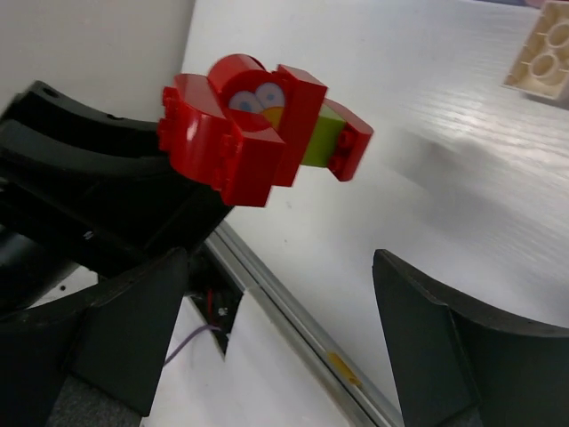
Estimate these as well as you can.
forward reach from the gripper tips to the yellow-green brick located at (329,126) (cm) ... 8.3
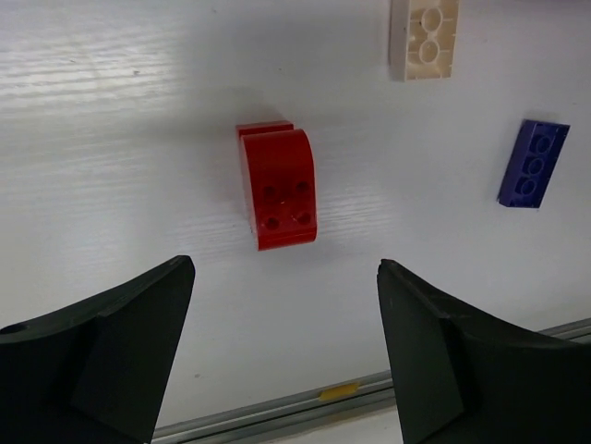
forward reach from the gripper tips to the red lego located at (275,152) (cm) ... 5.6
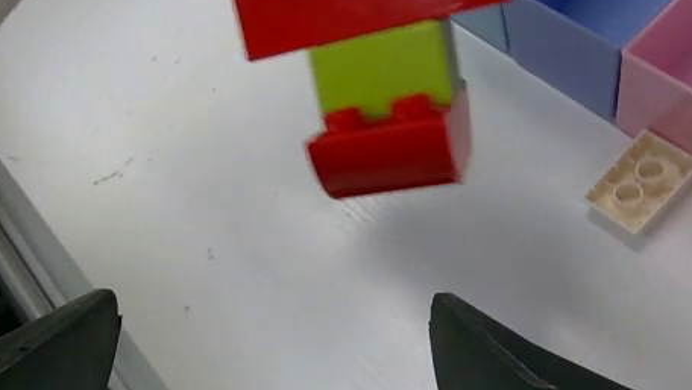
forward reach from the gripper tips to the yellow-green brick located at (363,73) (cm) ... 3.6
